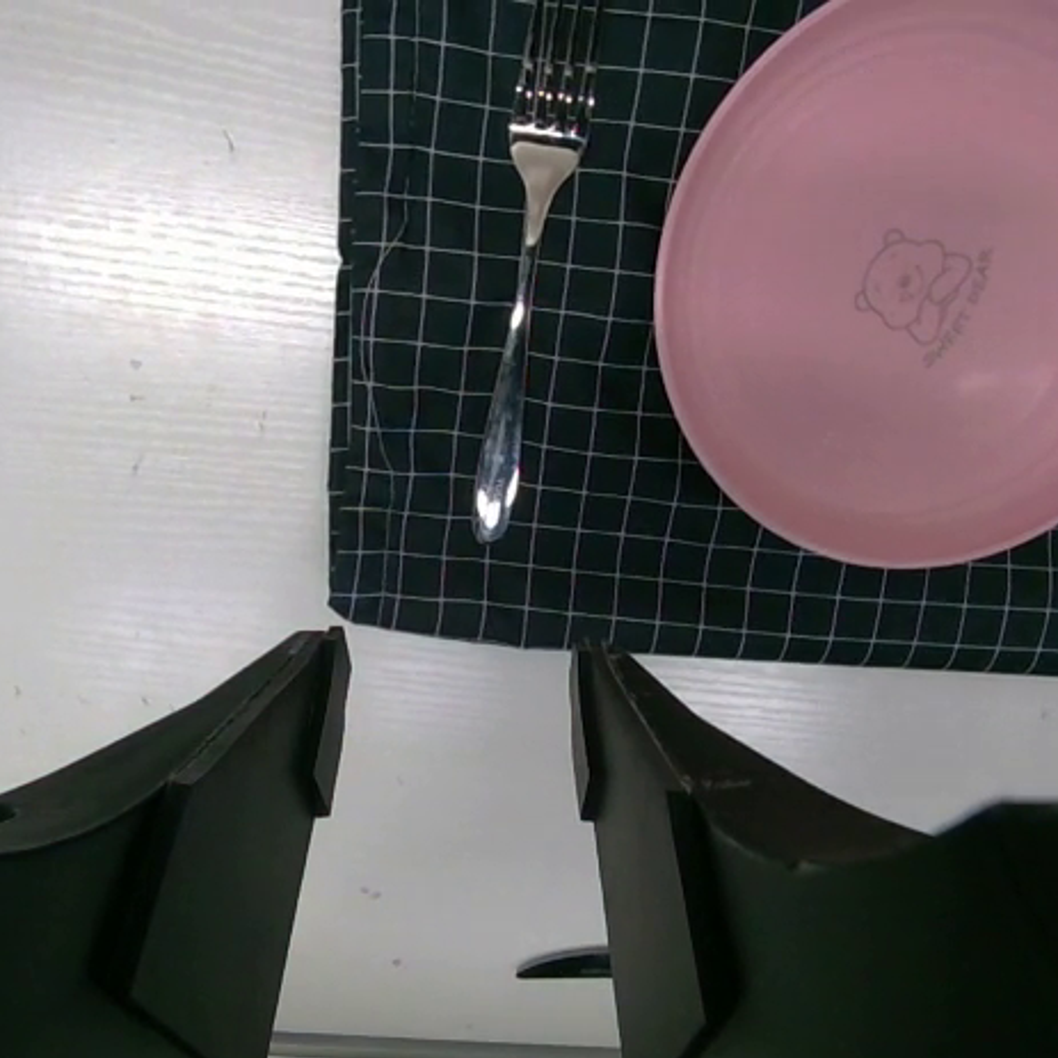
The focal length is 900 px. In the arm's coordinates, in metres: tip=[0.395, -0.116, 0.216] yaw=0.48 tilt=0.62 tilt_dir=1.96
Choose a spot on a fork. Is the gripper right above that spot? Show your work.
Fork: pixel (558, 74)
Going straight down, the gripper lands at: (444, 464)
Error right in the image ≈ 0.038 m
Error up in the image ≈ 0.132 m
Image right, in the arm's axes = (cos(yaw), sin(yaw)) = (cos(0.48), sin(0.48)) = (0.887, 0.462)
Image up, in the arm's axes = (-sin(yaw), cos(yaw)) = (-0.462, 0.887)
Move = error right × image right + error up × image up = 0.038 × (0.887, 0.462) + 0.132 × (-0.462, 0.887) = (-0.027, 0.135) m
New position = tip + move = (0.395, -0.116) + (-0.027, 0.135) = (0.368, 0.019) m
Distance to move = √((-0.027)² + 0.135²) = 0.138 m
Lined up (within 0.02 m)? 0.138 ≥ 0.02, so no
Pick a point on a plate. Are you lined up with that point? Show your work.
Plate: pixel (938, 263)
Going straight down, the gripper lands at: (444, 464)
Error right in the image ≈ 0.178 m
Error up in the image ≈ 0.074 m
Image right, in the arm's axes = (cos(yaw), sin(yaw)) = (cos(0.48), sin(0.48)) = (0.887, 0.462)
Image up, in the arm's axes = (-sin(yaw), cos(yaw)) = (-0.462, 0.887)
Move = error right × image right + error up × image up = 0.178 × (0.887, 0.462) + 0.074 × (-0.462, 0.887) = (0.124, 0.148) m
New position = tip + move = (0.395, -0.116) + (0.124, 0.148) = (0.519, 0.032) m
Distance to move = √(0.124² + 0.148²) = 0.193 m
Lined up (within 0.02 m)? 0.193 ≥ 0.02, so no
